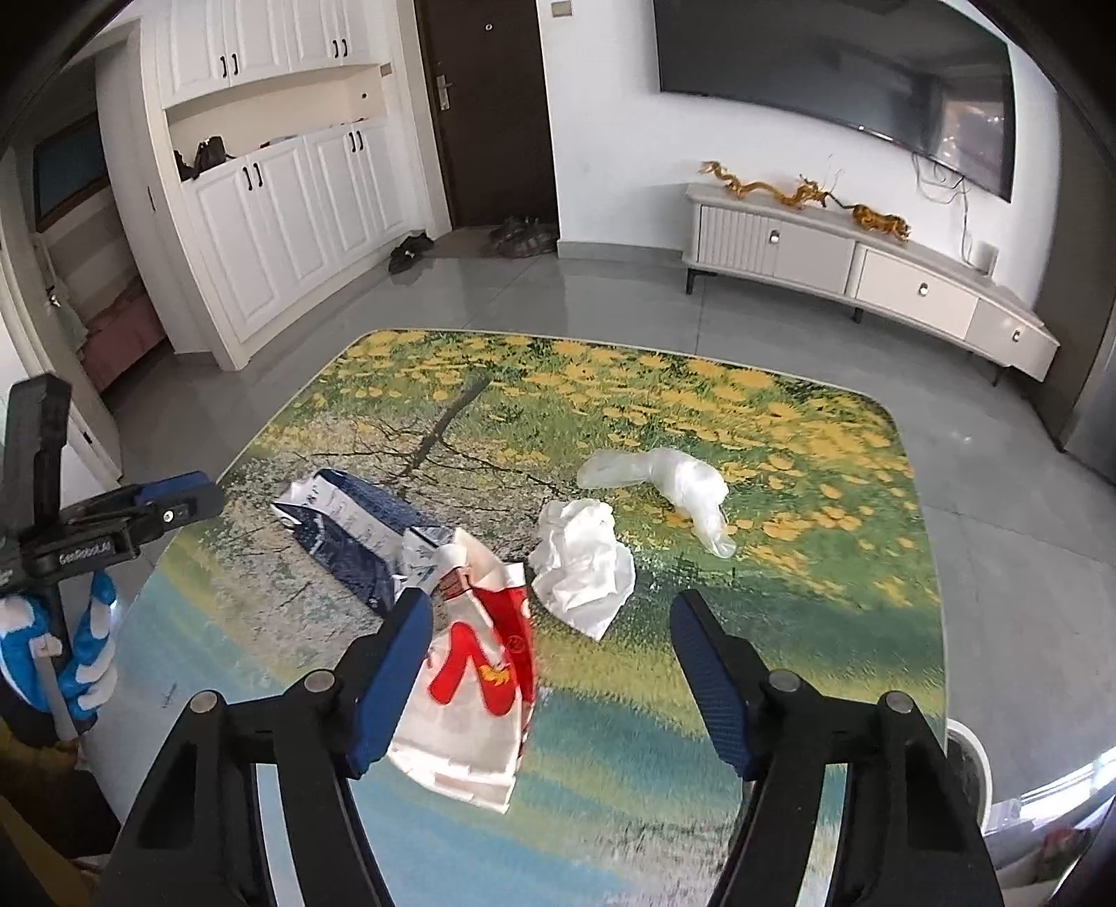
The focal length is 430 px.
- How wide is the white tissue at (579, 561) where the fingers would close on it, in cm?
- 6.1cm
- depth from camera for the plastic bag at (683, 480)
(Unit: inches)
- 9.5in
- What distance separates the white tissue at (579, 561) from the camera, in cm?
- 21.8cm
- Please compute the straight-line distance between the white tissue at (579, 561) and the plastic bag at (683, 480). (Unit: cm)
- 7.8cm
